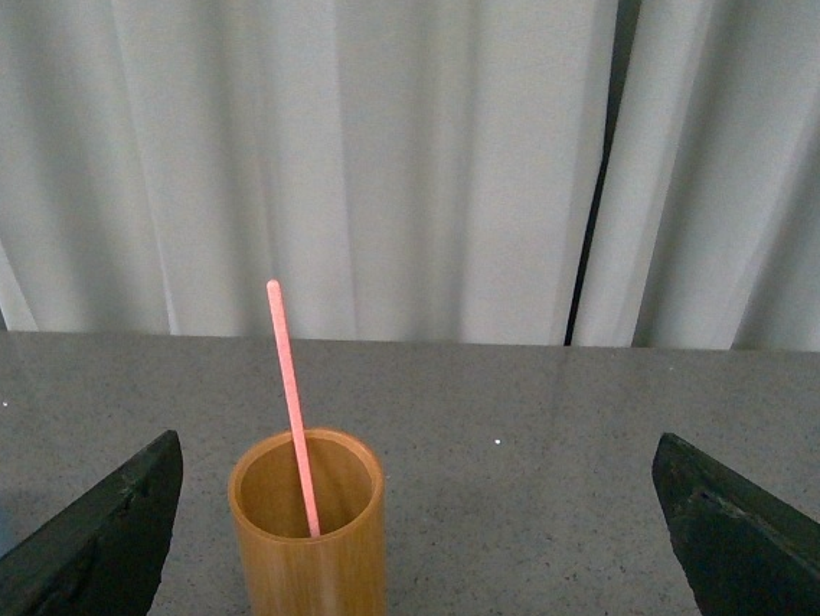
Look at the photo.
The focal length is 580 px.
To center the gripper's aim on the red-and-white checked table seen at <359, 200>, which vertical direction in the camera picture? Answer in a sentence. This photo doesn't show any red-and-white checked table.
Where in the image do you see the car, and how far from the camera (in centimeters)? I can't tell, because I don't see any car.
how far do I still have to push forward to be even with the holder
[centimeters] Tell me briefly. Estimated 9.9 cm.
